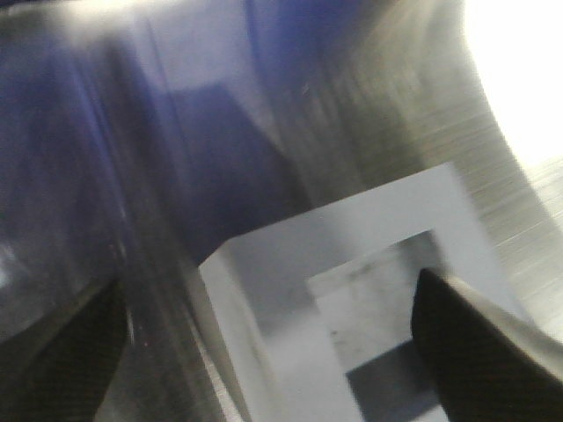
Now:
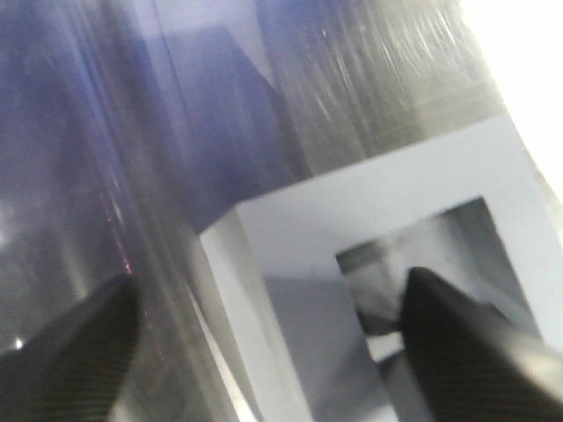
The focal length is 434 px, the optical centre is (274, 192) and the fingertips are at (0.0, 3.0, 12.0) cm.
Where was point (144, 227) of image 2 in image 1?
[147, 260]
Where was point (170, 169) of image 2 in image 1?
[172, 209]
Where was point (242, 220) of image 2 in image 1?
[234, 251]
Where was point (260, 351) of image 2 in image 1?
[248, 365]
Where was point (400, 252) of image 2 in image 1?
[364, 279]
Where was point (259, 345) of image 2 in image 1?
[246, 360]
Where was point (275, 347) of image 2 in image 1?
[258, 359]
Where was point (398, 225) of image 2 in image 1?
[363, 254]
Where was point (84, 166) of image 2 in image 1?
[93, 209]
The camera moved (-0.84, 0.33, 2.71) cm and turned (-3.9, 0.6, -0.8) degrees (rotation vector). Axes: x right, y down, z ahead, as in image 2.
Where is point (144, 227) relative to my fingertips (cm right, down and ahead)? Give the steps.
Match in image 1: (147, 260)
Lens distortion: small
Corrected for the turn = (147, 260) rotated by (3.9, -0.6, 0.8) degrees = (142, 228)
Shift in x = 142 - 144 = -2 px, too small to triangulate
Depth: about 18.2 cm
Right of the camera = (x - centre x) * depth / focal length = (144 - 274) * 18.2 / 434 = -5.5 cm
Down from the camera = (y - centre y) * depth / focal length = (227 - 192) * 18.2 / 434 = 1.5 cm
From the fingertips = (right, down, depth) - fingertips = (-5.5, 1.5, 18.2) - (0.0, 3.0, 12.0) = (-5.5, -1.5, 6.2) cm
Would the fingertips close on that exact spot? no
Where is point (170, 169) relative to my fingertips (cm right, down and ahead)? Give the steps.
Match in image 1: (172, 209)
Lens distortion: small
Corrected for the turn = (172, 209) rotated by (3.9, -0.6, 0.8) degrees = (167, 178)
Shift in y = 178 - 169 = 9 px, too small to triangulate
Depth: about 18.9 cm
Right of the camera = (x - centre x) * depth / focal length = (170 - 274) * 18.9 / 434 = -4.5 cm
Down from the camera = (y - centre y) * depth / focal length = (169 - 192) * 18.9 / 434 = -1.0 cm
From the fingertips = (right, down, depth) - fingertips = (-4.5, -1.0, 18.9) - (0.0, 3.0, 12.0) = (-4.5, -4.0, 6.9) cm
Would the fingertips close on that exact spot? no
